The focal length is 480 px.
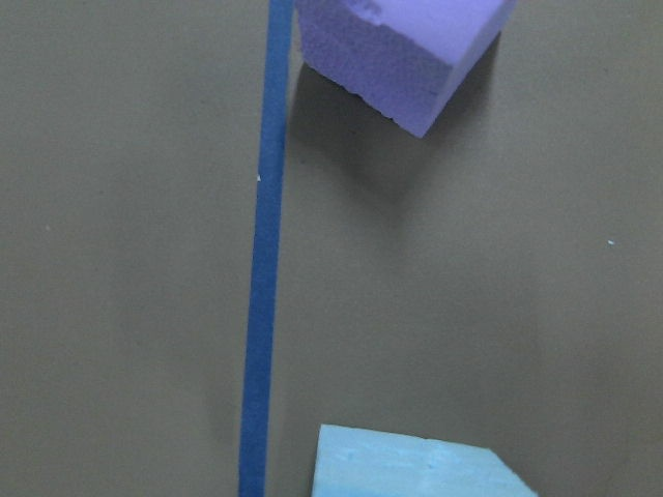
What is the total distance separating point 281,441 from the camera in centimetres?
17.6

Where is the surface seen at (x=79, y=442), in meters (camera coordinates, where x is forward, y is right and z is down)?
(0.177, -0.094, 0.073)

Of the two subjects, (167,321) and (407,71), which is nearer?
(407,71)

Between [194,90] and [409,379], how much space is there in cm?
14.2

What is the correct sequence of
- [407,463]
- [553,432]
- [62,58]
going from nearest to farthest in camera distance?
[407,463], [553,432], [62,58]

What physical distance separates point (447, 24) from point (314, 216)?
0.272 ft

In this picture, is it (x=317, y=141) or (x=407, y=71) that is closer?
(x=407, y=71)

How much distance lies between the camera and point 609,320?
7.06 inches

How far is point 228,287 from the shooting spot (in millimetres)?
183

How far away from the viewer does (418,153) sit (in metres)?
0.189

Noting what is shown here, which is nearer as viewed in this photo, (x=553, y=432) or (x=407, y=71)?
(x=407, y=71)

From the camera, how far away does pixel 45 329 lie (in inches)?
7.17

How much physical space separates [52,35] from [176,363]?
145mm

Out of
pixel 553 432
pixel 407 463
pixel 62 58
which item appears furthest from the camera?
pixel 62 58

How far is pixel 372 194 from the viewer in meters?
0.187

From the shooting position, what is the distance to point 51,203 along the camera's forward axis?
7.41 inches

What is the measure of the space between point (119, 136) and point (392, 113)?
109mm

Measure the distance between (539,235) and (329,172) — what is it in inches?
3.32

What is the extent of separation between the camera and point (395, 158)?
18.8 centimetres

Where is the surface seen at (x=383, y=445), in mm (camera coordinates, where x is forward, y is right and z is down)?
(158, 17, 66)

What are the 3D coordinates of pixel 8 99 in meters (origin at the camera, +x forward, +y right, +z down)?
(0.194, -0.132, -0.060)

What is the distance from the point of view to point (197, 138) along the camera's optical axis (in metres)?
0.191

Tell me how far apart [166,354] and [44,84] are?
12.1 cm
